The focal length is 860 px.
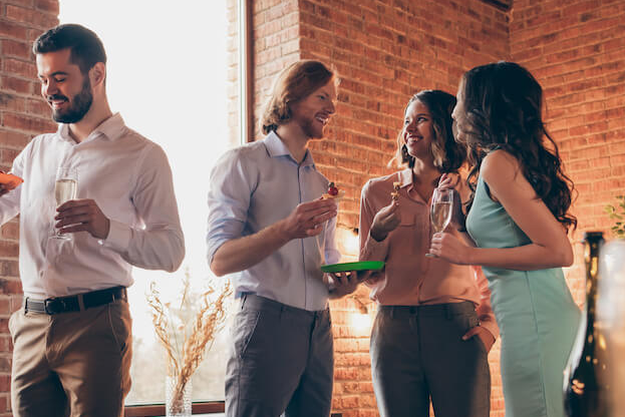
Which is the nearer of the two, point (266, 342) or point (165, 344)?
point (266, 342)

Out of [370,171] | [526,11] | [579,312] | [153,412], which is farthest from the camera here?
[526,11]

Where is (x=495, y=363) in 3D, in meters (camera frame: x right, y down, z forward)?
(1.18, 1.01, 5.68)

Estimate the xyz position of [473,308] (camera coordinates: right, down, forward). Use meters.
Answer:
(0.47, 0.30, 2.60)

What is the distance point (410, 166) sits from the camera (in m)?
2.98

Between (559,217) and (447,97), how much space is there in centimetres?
84

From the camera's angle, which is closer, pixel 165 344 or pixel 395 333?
pixel 395 333

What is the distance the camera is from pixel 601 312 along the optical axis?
1.64 ft

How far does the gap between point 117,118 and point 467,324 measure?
1199 mm

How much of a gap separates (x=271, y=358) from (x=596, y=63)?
448 cm

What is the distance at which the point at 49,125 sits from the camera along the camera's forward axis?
3592mm

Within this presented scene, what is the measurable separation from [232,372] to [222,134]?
2.60 metres

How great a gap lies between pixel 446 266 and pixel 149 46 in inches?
99.8

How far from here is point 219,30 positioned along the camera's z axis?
5018 millimetres

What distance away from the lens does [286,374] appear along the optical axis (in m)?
2.48

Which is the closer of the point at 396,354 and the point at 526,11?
the point at 396,354

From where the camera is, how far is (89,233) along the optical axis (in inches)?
86.3

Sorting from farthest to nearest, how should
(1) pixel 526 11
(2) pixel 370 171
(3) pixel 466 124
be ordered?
1. (1) pixel 526 11
2. (2) pixel 370 171
3. (3) pixel 466 124

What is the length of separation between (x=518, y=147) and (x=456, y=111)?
0.26 metres

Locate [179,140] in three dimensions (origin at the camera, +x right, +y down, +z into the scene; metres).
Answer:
(-0.72, -0.36, 4.60)

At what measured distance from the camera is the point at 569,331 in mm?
2010

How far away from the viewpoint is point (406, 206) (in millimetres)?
2778

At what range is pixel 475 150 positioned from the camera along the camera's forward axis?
234cm
